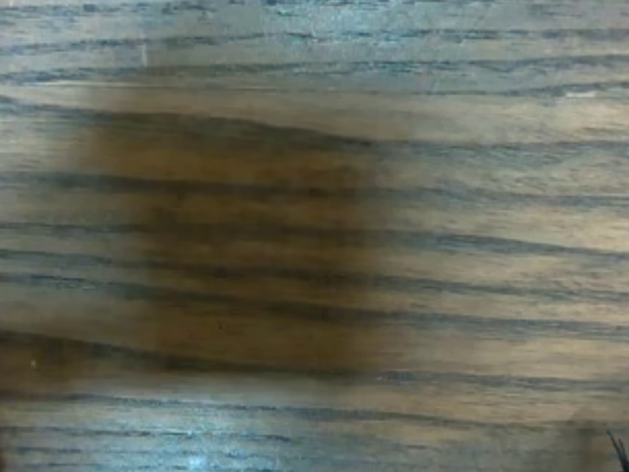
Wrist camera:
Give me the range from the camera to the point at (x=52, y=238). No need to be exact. Approximately 4 inches
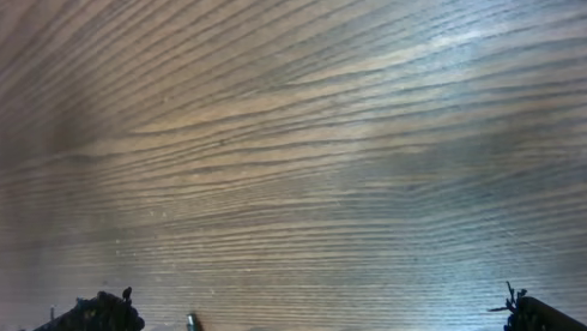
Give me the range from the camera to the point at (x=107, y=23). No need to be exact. Approximately 11 inches
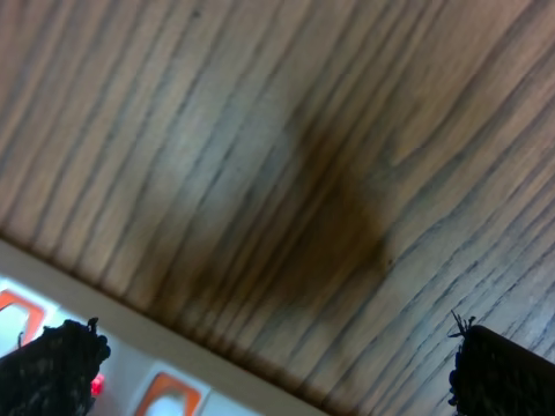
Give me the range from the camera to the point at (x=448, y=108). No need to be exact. Approximately 5 inches
